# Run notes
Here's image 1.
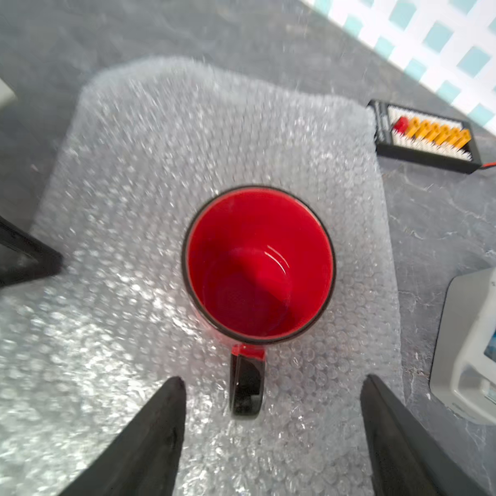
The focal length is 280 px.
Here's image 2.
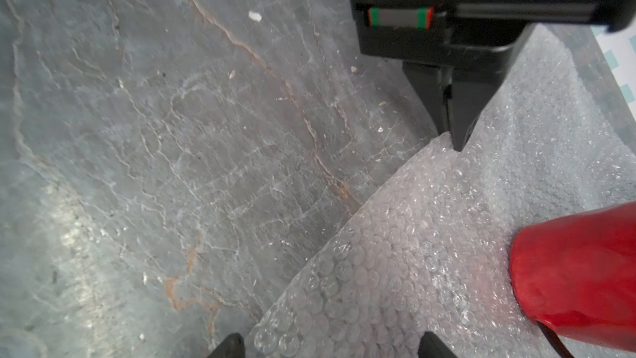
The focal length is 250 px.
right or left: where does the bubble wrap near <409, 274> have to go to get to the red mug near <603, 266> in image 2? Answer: right
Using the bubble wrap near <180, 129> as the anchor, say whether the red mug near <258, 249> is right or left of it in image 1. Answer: right
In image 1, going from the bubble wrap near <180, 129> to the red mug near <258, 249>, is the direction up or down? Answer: down
